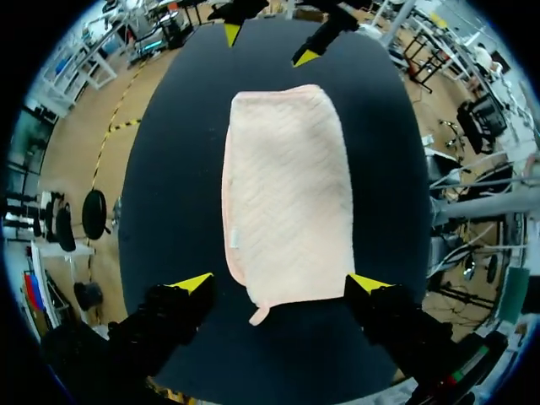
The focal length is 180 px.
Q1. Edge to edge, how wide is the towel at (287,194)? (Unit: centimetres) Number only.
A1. 19.9

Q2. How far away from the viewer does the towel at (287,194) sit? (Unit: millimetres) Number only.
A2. 252

